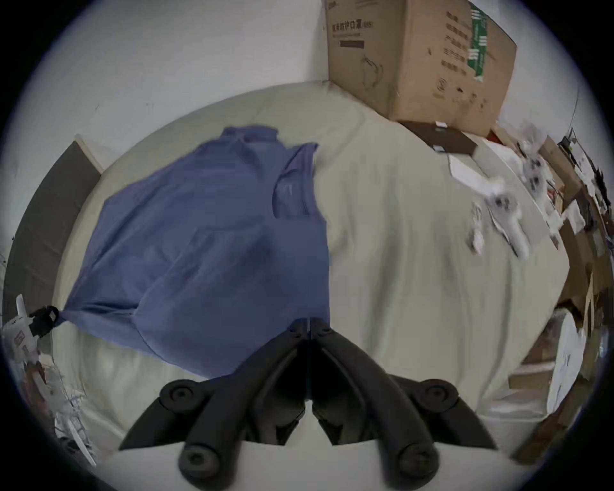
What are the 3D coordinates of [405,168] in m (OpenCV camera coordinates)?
(0.173, -0.136, 0.270)

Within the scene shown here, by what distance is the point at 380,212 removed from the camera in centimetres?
22.5

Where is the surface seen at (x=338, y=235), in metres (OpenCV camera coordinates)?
(0.037, -0.012, 0.212)

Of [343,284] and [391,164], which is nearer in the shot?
[343,284]

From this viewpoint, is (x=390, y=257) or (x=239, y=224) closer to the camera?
(x=390, y=257)

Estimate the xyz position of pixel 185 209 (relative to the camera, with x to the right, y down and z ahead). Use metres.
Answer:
(-0.194, -0.058, 0.246)

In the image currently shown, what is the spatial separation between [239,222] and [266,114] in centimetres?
40.2

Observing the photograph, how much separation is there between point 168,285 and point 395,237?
29.2cm

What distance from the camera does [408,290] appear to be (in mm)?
174

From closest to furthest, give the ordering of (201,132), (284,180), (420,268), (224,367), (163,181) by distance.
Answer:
(224,367) → (420,268) → (284,180) → (163,181) → (201,132)

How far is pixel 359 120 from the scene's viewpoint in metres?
0.37

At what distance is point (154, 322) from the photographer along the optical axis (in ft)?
0.53

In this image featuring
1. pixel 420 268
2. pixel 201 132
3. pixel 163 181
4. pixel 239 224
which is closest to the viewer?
pixel 420 268

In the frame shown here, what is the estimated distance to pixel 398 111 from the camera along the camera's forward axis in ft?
1.17

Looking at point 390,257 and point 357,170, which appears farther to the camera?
point 357,170

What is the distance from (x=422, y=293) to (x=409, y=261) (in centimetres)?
4.0

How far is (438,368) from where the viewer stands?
0.13m

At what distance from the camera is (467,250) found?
18.8cm

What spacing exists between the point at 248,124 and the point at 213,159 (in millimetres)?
185

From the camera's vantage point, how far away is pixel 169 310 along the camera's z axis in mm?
168

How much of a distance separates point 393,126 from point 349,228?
0.35 m

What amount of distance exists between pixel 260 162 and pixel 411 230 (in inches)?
9.78

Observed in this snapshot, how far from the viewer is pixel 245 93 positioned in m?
0.63
